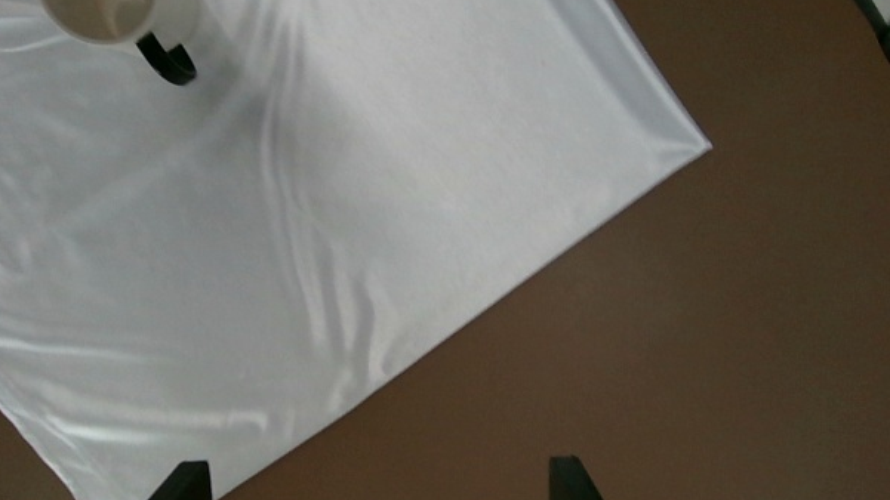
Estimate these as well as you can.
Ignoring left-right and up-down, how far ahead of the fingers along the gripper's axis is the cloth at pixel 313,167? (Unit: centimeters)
37.0 centimeters
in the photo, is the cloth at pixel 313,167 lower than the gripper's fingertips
no
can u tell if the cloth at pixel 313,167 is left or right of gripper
left
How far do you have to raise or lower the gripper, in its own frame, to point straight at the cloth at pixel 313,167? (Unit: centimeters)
10.0 centimeters up
